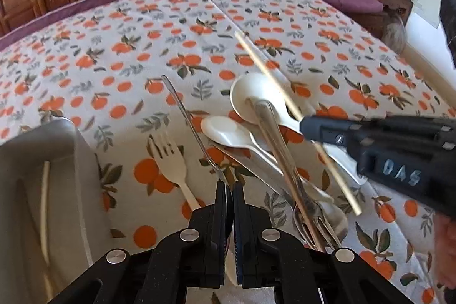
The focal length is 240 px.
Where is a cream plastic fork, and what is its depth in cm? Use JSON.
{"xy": [169, 153], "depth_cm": 22.8}
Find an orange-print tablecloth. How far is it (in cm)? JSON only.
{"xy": [107, 68], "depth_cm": 31.3}
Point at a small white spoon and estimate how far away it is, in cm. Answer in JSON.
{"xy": [226, 132], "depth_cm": 22.6}
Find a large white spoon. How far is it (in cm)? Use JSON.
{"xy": [254, 95], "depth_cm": 26.2}
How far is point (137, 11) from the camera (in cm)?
44.4
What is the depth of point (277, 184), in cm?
20.9
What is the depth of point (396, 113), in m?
0.28
